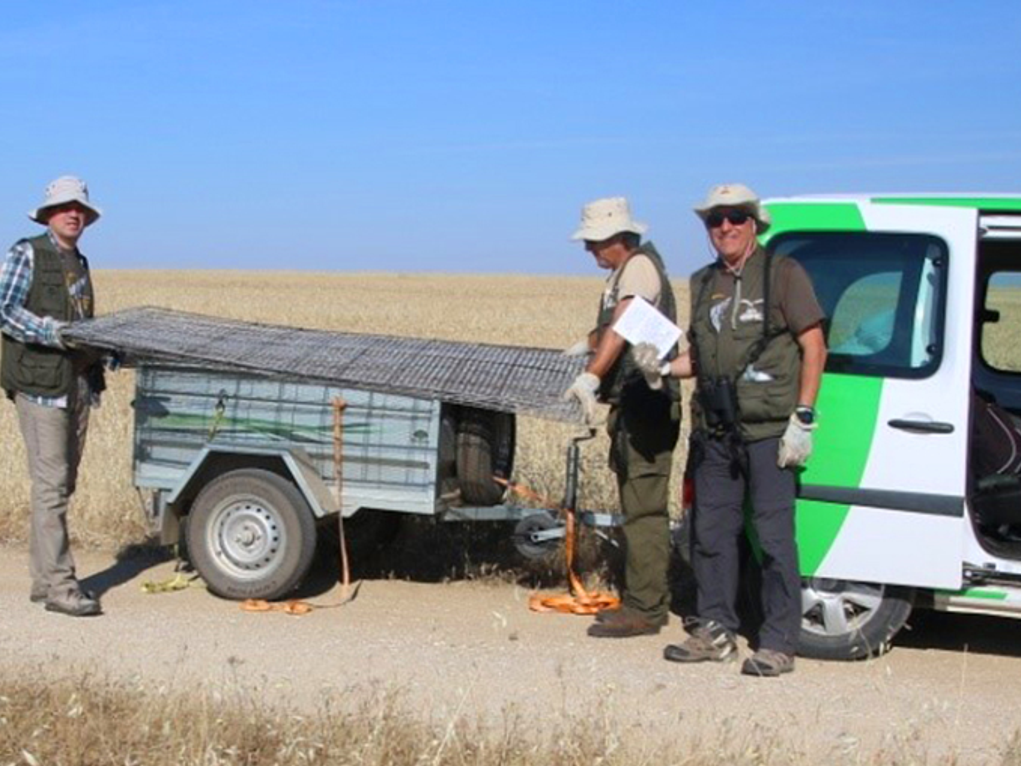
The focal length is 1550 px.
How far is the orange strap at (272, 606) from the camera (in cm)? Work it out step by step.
Endpoints: (240, 607), (313, 607)
Actual size ≈ 35.6 cm
Size in the image = 313 − 240 = 73 px
Depth = focal length × actual size ÷ size in the image = 1550 × 35.6 ÷ 73 = 755.9 cm
